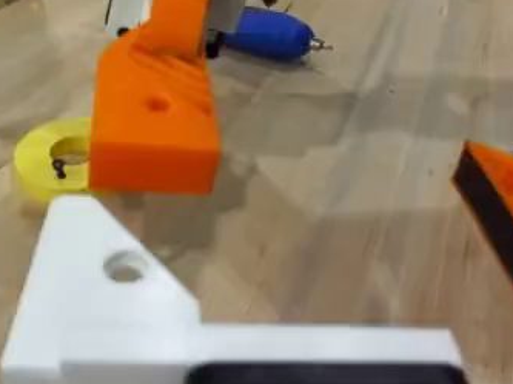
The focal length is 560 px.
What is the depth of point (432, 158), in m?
0.46
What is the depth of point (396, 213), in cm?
40.7
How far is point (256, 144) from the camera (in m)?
0.47
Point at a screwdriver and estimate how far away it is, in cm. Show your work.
Location: (267, 36)
Opposite edges: (274, 61), (285, 12)
Apparent size = √((285 − 274)² + (61 − 12)²) = 50 px
Real size ≈ 5.0 cm
Distance from the camera = focal length × real size ÷ apparent size = 560 × 5.0 ÷ 50 = 56.0 cm
